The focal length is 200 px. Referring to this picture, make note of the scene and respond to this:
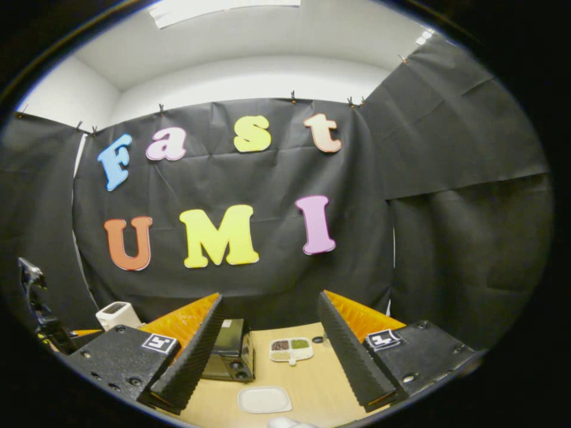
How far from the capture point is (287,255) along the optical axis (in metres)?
0.841

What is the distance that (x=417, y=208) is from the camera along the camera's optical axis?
75.5 cm

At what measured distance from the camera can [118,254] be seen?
2.014 ft

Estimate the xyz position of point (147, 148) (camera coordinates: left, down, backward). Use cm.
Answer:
(71.4, -40.4, -73.8)

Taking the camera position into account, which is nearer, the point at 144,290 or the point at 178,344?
the point at 178,344

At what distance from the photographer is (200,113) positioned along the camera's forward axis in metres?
0.816

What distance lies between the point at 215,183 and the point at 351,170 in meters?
0.695

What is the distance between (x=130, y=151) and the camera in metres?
0.695

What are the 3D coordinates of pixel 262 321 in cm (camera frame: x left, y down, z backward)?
(10.0, 60.3, -78.7)

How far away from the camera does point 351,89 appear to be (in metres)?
1.028

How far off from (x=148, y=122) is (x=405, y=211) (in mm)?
1508

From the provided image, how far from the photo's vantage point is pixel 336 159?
93.2 cm

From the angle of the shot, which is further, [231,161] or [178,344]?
[231,161]

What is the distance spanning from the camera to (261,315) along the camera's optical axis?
2.595 ft

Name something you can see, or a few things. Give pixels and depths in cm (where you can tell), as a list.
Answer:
- white plate (264, 399)
- divided dish (291, 349): 55.1 cm

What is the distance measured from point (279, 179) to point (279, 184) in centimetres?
2.6

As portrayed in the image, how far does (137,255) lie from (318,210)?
907 mm

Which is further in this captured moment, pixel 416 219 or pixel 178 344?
pixel 416 219
